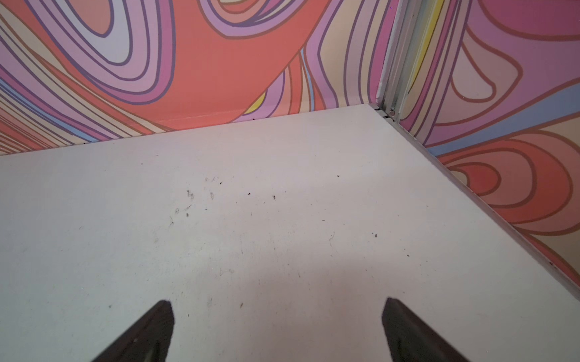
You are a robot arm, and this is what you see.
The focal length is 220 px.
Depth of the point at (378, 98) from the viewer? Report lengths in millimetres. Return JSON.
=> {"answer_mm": 443}
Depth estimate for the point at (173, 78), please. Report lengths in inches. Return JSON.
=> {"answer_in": 14.1}
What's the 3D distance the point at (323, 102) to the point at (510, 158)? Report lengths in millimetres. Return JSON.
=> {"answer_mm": 271}
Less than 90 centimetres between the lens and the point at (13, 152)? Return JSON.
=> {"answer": true}
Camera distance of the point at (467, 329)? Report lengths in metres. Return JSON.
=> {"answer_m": 0.163}
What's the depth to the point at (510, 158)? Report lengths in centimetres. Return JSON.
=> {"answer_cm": 27.2}
